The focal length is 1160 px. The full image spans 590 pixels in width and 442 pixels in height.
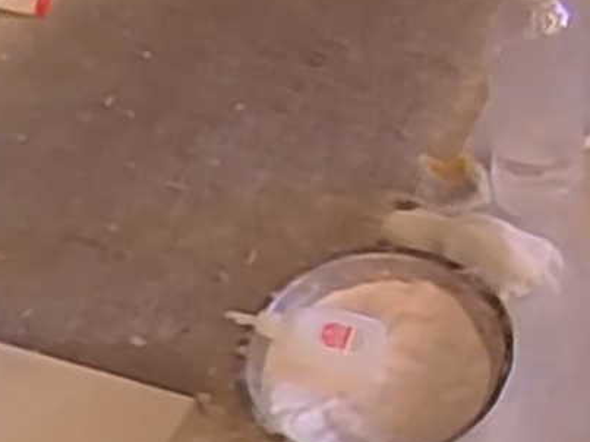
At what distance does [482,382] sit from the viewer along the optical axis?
709 mm

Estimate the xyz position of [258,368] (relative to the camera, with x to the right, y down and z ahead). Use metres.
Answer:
(-0.022, 0.090, 0.717)

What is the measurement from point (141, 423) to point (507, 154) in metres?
0.311

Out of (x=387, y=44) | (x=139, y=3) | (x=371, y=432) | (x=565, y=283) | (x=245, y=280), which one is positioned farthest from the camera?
(x=139, y=3)

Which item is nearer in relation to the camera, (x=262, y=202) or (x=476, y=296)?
(x=476, y=296)

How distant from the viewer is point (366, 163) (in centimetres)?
90.9

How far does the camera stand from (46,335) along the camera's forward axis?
0.821 meters

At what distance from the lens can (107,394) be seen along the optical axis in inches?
29.98

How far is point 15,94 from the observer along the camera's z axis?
1.039m

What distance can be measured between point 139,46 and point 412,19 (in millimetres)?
245

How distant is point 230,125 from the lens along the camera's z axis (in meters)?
0.967

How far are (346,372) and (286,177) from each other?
241 millimetres

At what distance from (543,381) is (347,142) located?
0.285 m

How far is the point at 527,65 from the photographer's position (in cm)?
77.8

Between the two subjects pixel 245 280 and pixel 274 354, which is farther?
pixel 245 280

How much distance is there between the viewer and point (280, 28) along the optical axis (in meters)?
1.059

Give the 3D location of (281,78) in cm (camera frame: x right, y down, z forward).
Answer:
(-1.1, -12.3, 100.3)

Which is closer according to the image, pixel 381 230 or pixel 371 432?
pixel 371 432

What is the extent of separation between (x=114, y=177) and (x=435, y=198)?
265 mm

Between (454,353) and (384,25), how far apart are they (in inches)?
15.74

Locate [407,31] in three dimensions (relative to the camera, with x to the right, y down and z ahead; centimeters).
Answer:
(9.9, -16.7, 101.9)

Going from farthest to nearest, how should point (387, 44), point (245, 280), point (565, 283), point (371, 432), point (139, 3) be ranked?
point (139, 3) → point (387, 44) → point (245, 280) → point (565, 283) → point (371, 432)

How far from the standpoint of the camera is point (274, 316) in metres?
0.727
